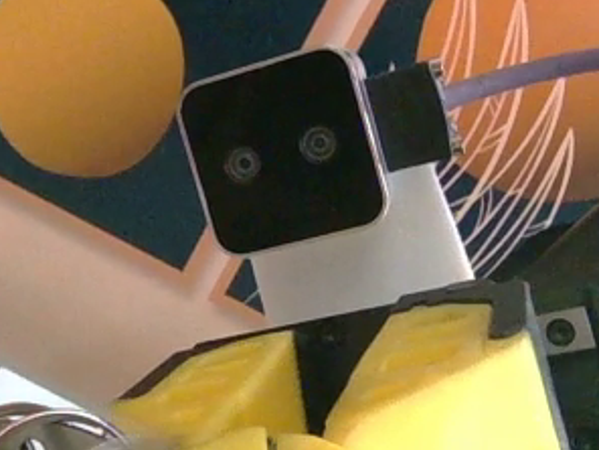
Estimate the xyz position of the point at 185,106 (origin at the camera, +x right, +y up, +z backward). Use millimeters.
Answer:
(-27, 28, -188)

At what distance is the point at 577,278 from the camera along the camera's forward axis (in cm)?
24.0

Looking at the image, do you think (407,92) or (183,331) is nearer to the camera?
(407,92)

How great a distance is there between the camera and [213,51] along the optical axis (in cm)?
65.7

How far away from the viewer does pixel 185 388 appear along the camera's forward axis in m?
0.131

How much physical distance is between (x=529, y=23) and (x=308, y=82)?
51.9 centimetres

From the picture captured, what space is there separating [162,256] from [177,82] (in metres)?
0.154

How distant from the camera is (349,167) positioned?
185 mm

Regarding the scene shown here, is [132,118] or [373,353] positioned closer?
[373,353]

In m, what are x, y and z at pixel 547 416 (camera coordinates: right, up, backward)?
(0.034, -0.026, -0.112)

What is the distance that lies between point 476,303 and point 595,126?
0.578m

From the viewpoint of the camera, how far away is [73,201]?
2.266 ft

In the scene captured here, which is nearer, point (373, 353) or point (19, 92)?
point (373, 353)

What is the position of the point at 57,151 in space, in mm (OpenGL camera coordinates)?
(-209, 64, -679)

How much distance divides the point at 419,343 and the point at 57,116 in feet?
1.969

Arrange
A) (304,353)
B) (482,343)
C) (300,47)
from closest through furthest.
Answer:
1. (482,343)
2. (304,353)
3. (300,47)

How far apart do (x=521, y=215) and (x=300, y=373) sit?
0.571 metres

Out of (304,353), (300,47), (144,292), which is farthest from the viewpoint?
(144,292)

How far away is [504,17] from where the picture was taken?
2.131 ft

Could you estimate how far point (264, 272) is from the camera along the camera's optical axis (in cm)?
19.7

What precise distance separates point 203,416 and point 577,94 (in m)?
0.620

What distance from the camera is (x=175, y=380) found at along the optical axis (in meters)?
0.139

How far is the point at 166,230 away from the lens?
0.697 metres
